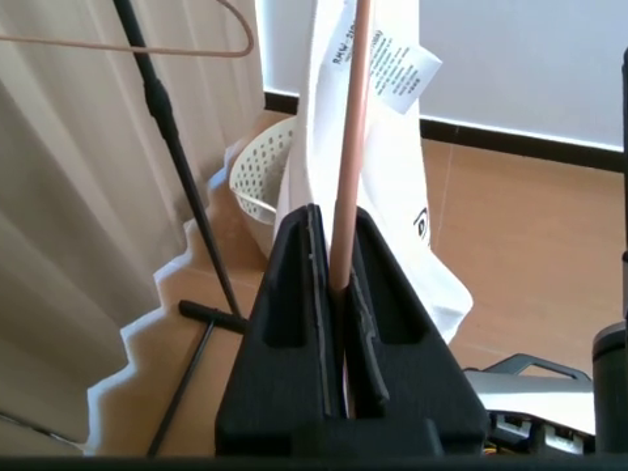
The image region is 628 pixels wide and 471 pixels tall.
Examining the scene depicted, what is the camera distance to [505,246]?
59.00 inches

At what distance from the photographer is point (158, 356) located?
1.171m

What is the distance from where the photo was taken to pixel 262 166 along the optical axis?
4.392 feet

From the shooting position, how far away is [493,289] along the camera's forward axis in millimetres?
1403

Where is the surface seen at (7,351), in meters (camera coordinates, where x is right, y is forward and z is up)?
(-0.568, 0.746, -0.214)

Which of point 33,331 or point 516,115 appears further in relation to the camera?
point 516,115

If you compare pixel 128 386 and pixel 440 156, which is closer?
pixel 128 386

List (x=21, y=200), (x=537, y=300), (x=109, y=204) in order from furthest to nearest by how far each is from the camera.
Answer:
(x=537, y=300), (x=109, y=204), (x=21, y=200)

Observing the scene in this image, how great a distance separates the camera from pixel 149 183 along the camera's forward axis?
3.531ft

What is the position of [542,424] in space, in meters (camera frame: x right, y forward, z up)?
(0.464, 0.880, -0.386)

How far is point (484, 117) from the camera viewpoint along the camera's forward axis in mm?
1578

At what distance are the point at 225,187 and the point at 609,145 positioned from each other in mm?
1379

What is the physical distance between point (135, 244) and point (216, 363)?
394 mm

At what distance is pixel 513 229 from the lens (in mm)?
1538

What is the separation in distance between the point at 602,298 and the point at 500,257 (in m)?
0.320

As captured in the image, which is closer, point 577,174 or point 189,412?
point 189,412

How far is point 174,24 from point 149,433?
1.032m

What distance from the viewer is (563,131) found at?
1.550 m

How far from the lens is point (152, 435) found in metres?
1.052

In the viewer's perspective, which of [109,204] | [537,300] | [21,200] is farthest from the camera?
[537,300]

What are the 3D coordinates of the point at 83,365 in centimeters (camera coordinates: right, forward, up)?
(-55.9, 98.6, -31.4)

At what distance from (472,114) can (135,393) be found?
4.774 feet

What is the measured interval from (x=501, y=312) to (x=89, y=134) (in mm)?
1249
